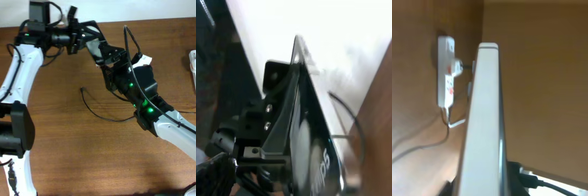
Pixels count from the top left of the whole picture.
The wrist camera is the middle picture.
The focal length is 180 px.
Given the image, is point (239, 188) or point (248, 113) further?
point (239, 188)

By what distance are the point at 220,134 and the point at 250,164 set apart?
0.10m

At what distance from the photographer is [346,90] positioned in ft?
2.02

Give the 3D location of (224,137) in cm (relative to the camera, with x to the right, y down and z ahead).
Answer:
(-9.5, 5.4, 25.9)

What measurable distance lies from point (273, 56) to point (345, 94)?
310 millimetres

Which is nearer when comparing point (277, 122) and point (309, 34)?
point (277, 122)

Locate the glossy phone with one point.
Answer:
[306, 142]

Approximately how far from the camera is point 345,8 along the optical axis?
0.37 meters

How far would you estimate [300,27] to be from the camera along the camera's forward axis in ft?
1.34

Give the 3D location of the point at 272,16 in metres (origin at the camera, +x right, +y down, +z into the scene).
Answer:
(-0.045, -0.175, 0.388)

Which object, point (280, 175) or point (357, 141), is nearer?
point (280, 175)

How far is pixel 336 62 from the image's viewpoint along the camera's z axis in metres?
0.50

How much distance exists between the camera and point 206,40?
211.4 cm

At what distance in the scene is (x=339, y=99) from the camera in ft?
2.16

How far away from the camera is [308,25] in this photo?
406mm

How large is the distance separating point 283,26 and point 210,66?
6.405ft

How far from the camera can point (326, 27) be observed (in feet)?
1.34

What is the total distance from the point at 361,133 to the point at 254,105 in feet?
2.11
